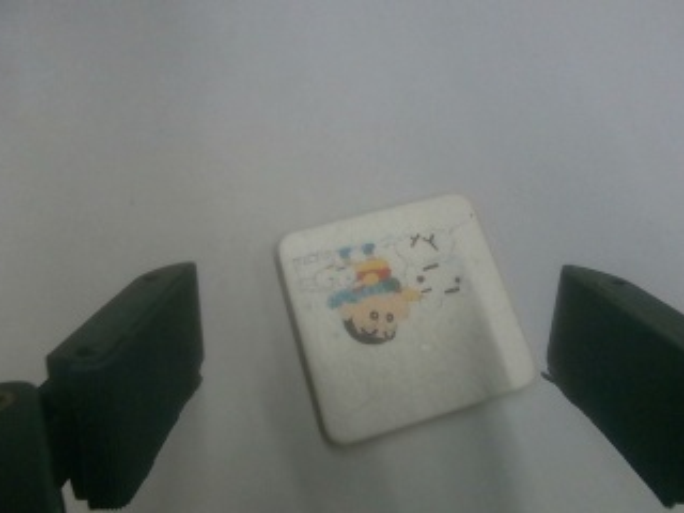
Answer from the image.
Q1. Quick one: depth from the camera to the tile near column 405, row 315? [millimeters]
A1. 129 mm

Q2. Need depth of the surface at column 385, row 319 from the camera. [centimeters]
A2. 12.9 cm

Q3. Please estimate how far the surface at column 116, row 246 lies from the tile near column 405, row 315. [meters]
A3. 0.084 m

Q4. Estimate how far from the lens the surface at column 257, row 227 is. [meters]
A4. 0.136 m

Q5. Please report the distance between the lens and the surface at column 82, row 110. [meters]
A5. 0.142 m

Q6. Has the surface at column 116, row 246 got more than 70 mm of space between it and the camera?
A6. yes

